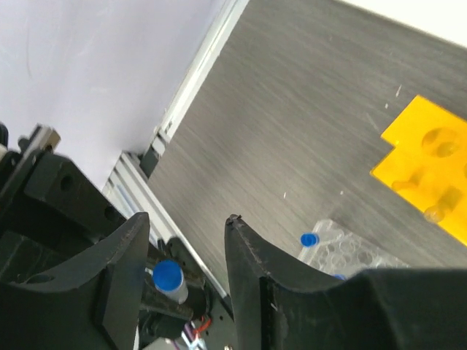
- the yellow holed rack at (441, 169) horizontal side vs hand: right
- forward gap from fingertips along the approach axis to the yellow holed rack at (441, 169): 6.7 centimeters
